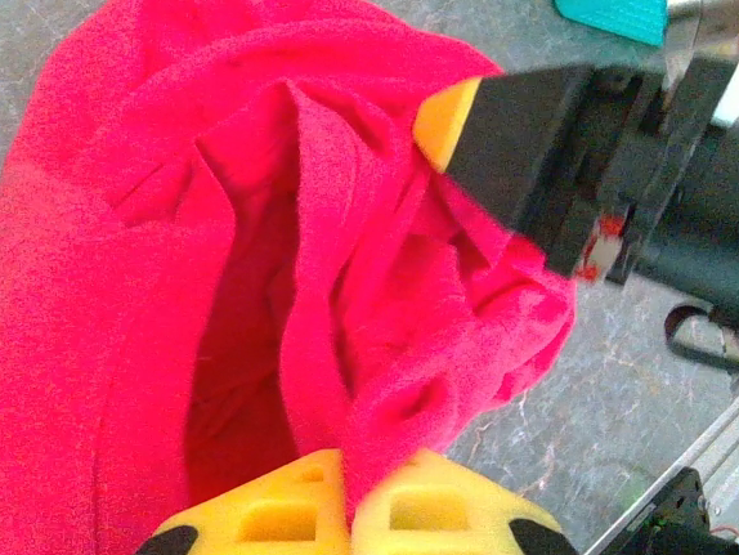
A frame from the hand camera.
Along the camera's viewing axis, the surface at (488, 429) is 35.6 centimeters out.
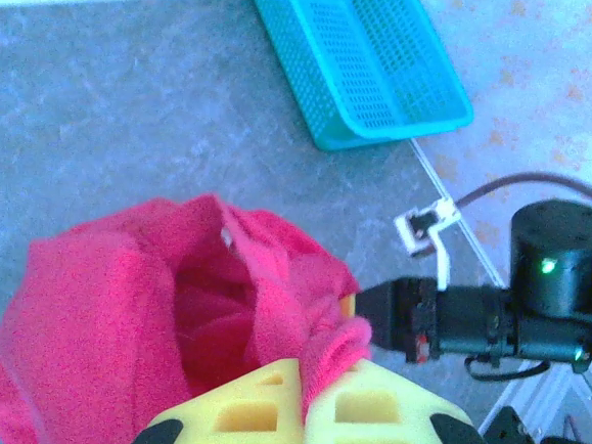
Along the camera's viewing axis, the surface at (403, 42) is 64.1 centimeters out.
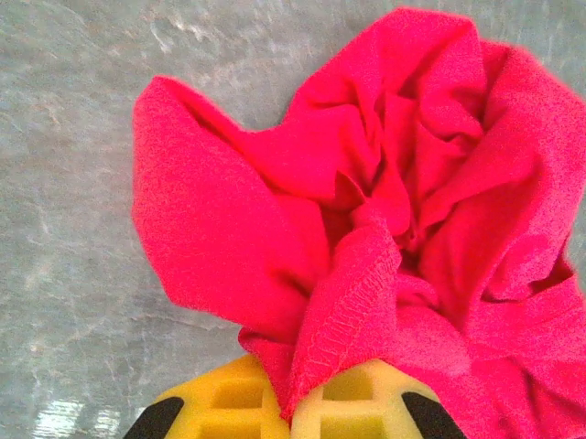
Along the camera's viewing axis, the surface at (432, 341) is 21.8 centimeters out.
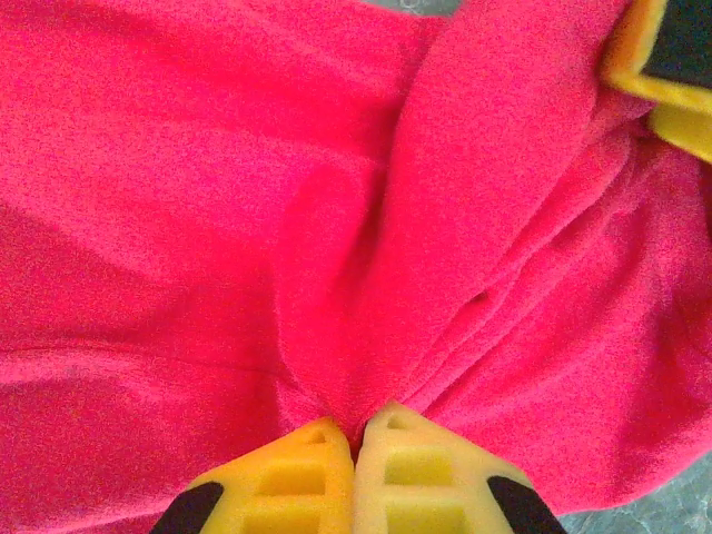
Along the camera's viewing axis, the surface at (628, 383) is 19.4 centimeters out.
